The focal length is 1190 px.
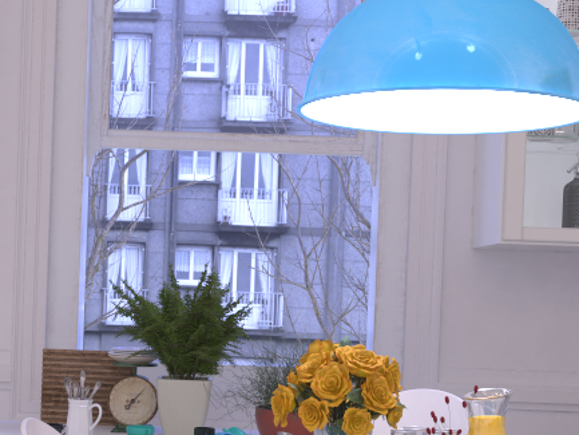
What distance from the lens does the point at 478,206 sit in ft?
13.3

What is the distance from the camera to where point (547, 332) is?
4.11 m

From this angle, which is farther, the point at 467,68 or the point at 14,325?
the point at 14,325

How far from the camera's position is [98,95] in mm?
4197

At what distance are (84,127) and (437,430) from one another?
7.43 feet

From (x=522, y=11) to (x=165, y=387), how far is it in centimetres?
170

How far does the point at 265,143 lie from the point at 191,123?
0.27 metres

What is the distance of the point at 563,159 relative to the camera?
374cm

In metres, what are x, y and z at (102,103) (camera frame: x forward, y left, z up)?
(4.20, 0.66, 0.40)

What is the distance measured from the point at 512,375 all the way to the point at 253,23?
1517mm

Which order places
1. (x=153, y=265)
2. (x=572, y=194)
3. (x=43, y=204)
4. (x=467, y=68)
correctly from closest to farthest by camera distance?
(x=467, y=68) → (x=572, y=194) → (x=43, y=204) → (x=153, y=265)

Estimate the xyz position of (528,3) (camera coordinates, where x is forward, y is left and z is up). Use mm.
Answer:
(2209, -423, 379)

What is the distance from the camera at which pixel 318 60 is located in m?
2.28

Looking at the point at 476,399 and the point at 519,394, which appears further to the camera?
the point at 519,394

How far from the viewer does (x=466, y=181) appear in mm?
4120

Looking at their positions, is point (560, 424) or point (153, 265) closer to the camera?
point (560, 424)

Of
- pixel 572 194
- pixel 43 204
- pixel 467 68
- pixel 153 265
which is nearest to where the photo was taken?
pixel 467 68

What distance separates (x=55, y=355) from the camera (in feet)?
12.1

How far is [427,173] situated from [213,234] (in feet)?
11.3

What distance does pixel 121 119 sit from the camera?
4214 millimetres

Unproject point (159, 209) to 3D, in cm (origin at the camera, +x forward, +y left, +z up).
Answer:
(739, 81, 5)

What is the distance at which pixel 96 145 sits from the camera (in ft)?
13.7

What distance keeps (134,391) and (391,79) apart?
176cm
